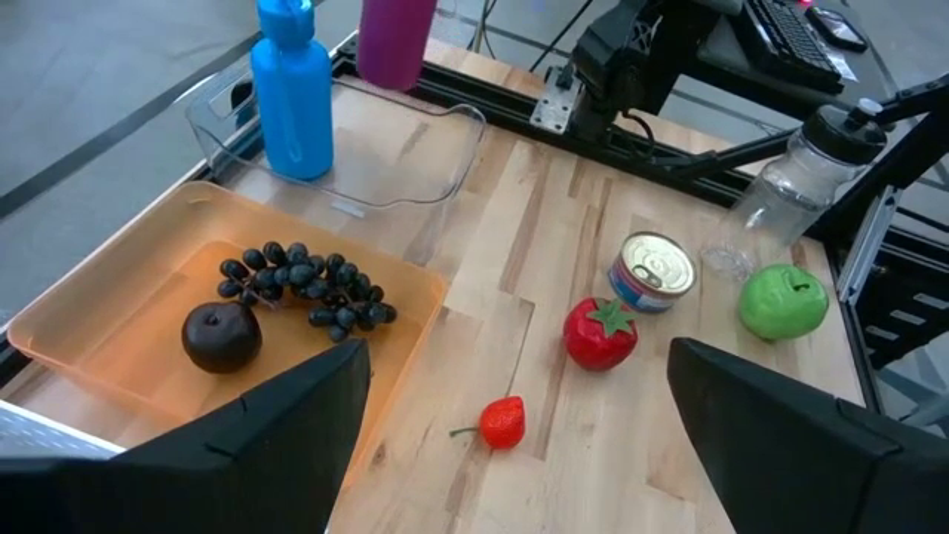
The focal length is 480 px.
**How wide is the small red fruit at x=601, y=335 from the gripper's point of view? Tell me briefly.**
Best guess: 0.06 m.

**Along the viewing direction, how far away is the small red fruit at x=601, y=335? Tell me briefly.**
0.42 m from the camera.

**The orange tray is how far from the camera? Answer in a sentence.**
The depth is 0.38 m.

